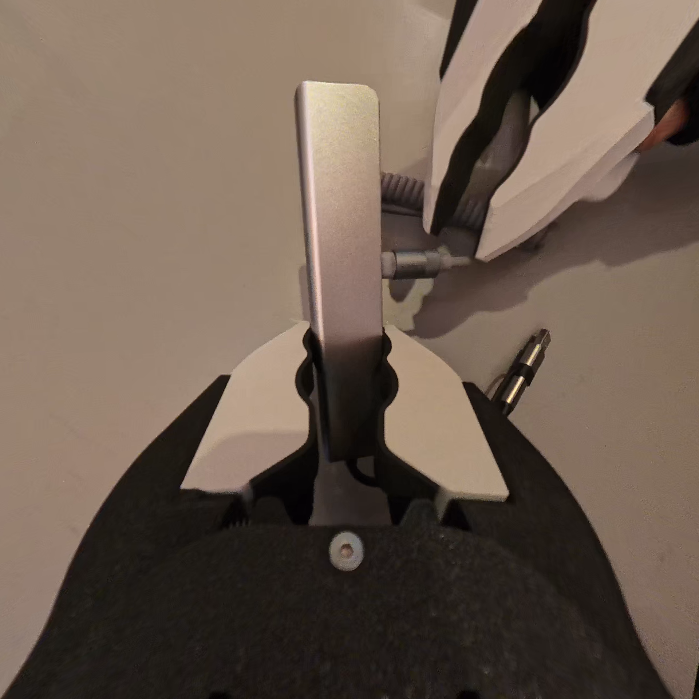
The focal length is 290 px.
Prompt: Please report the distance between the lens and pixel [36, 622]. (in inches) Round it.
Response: 6

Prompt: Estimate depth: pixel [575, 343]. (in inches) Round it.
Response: 7

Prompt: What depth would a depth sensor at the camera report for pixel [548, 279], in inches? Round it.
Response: 8

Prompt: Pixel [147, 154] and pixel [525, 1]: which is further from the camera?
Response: pixel [147, 154]

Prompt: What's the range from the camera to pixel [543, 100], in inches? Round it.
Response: 5

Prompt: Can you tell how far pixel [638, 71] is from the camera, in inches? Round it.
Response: 3

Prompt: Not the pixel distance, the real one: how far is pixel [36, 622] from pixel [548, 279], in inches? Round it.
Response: 14

